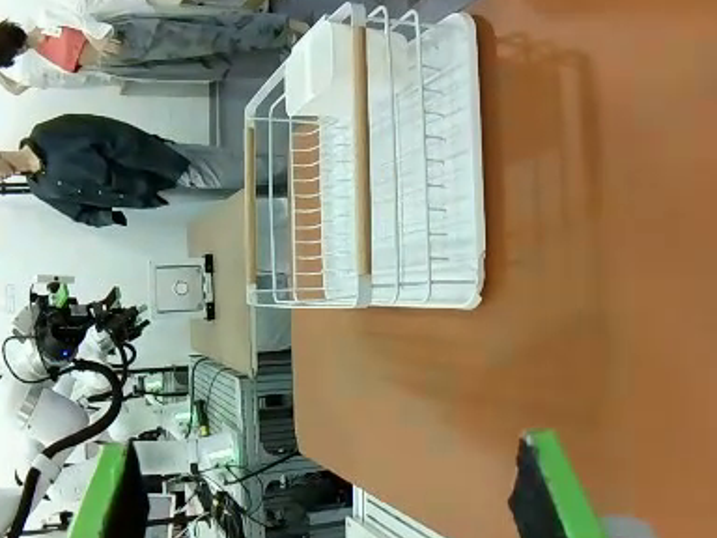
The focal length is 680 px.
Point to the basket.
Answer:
[374,167]

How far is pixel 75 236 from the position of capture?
289.9cm

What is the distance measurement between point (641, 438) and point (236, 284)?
166.4 cm

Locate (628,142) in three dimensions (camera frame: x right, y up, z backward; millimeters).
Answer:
(217, 102, -510)

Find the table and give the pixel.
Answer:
(710, 204)

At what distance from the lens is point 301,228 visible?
1217 mm

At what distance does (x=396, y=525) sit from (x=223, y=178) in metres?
2.028

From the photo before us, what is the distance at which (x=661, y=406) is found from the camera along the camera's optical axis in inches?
18.71

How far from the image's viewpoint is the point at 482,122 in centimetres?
71.1

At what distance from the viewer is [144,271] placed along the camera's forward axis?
3032mm

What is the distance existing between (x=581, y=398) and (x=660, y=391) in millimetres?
95

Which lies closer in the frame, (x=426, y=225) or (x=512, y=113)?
(x=512, y=113)

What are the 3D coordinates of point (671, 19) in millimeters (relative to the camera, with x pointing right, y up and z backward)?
(239, 191, -456)

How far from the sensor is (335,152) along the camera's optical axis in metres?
1.004

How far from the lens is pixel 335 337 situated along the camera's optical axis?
1123 mm

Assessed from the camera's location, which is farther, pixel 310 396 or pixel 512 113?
pixel 310 396

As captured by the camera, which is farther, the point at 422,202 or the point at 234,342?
the point at 234,342

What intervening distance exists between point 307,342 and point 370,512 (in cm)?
34.0

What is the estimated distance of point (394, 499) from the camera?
910 mm
